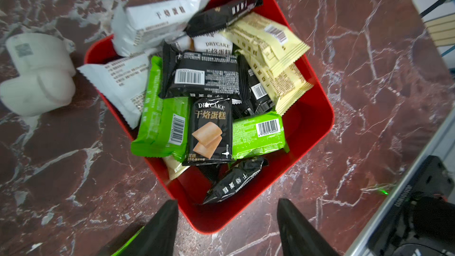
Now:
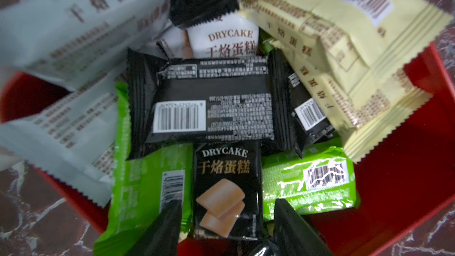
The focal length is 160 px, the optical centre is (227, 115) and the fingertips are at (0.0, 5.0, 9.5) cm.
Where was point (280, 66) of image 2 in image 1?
[244, 63]
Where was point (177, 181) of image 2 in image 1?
[180, 123]
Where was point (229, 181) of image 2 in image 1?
[213, 123]
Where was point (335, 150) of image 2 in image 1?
[272, 113]
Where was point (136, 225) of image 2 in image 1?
[157, 137]
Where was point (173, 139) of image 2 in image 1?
[185, 88]
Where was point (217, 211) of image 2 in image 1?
[205, 141]
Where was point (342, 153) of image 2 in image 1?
[276, 114]
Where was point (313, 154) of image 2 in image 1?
[261, 115]
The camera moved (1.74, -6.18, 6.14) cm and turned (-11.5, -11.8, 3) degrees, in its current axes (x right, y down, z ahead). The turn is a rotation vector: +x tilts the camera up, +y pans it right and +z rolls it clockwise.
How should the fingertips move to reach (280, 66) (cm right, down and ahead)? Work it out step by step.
In image 1: (244, 63)
Lens distortion: small, but non-square pixels can throw off triangulation
Estimated depth ≈ 9.0 cm
Right of the camera ≈ 3.1 cm
Down from the camera ≈ -2.6 cm
Offset = (right, down, depth) - fingertips = (3.1, -2.6, 9.0) - (0.0, 5.0, 9.5) = (3.1, -7.6, -0.5) cm
If I closed now, would that point be between the fingertips? no
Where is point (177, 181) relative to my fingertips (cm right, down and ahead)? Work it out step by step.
In image 1: (180, 123)
Lens distortion: small
Without the rotation = (180, 123) rotated by (11.5, 11.8, -3) degrees = (214, 92)
Parallax in y = 92 - 181 = -89 px
Pixels from centre = 92 - 115 = -23 px
Depth = (focal length · move down - pixels from centre · move ahead) / parallax = (160 · (-6.18) - (-23) · 6.14) / (-89) = (-988.8 - (-141.22)) / (-89) = -847.58 / (-89) = 9.5 cm
Right of the camera ≈ -2.9 cm
Down from the camera ≈ 3.7 cm
Offset = (right, down, depth) - fingertips = (-2.9, 3.7, 9.5) - (0.0, 5.0, 9.5) = (-2.9, -1.3, 0.0) cm
If I closed now, would that point be between the fingertips? maybe
